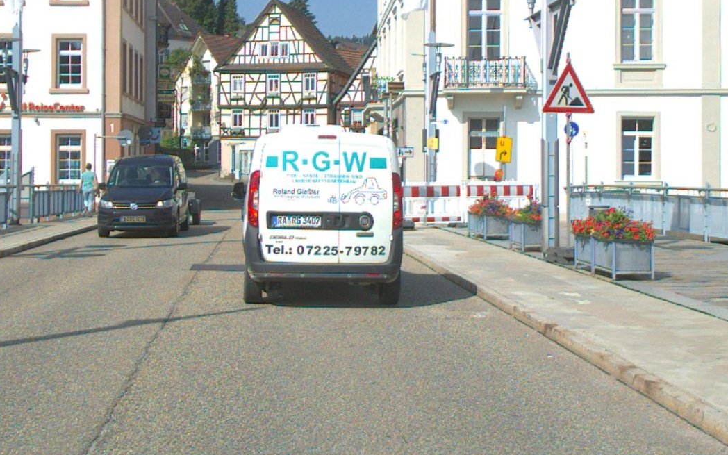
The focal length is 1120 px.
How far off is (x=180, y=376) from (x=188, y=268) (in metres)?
8.76

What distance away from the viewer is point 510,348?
31.2 feet

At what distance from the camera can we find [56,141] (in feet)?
140

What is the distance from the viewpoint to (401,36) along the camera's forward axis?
1430 inches

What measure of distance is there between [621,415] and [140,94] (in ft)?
150

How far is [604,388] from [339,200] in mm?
4826

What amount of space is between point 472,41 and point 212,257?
23.0 m

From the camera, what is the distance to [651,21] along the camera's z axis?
33.4 metres

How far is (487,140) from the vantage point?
3387 centimetres

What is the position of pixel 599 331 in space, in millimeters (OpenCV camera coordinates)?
(2015, 841, 9747)

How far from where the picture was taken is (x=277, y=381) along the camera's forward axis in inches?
311

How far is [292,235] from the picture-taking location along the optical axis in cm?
1199

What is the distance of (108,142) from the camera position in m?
42.5

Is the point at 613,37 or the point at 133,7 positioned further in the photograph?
the point at 133,7

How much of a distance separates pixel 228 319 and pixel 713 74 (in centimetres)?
2544

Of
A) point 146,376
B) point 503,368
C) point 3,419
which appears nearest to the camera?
point 3,419

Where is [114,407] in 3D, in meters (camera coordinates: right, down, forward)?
(-1.52, 1.05, 6.90)

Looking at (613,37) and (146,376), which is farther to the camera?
(613,37)

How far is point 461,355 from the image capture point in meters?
9.08

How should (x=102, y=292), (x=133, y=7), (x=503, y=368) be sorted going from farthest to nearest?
(x=133, y=7) → (x=102, y=292) → (x=503, y=368)

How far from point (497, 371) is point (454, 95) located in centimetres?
2554

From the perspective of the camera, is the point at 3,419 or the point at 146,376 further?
the point at 146,376

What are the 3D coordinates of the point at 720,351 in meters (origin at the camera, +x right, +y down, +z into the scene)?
(2.73, 0.90, 8.72)
